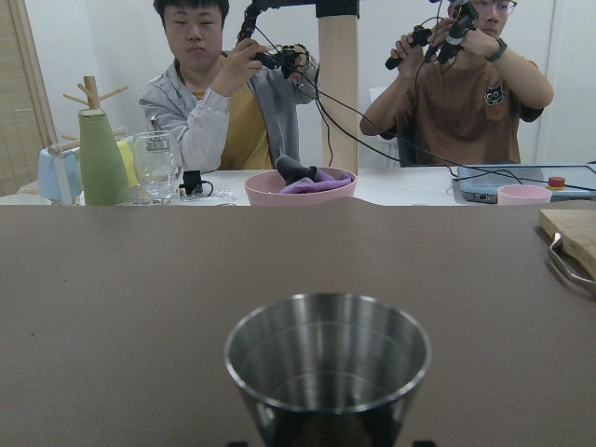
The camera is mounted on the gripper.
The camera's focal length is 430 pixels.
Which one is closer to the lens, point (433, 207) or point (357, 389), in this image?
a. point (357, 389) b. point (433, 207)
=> a.
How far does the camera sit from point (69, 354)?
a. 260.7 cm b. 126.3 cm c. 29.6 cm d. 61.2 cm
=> c.
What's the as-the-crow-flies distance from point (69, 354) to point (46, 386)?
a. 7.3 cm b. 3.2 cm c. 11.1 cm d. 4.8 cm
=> b.
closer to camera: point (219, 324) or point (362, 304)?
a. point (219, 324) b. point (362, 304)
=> b.
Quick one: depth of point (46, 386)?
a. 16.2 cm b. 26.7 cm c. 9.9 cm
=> b.
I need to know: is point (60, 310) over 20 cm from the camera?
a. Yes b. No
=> a.
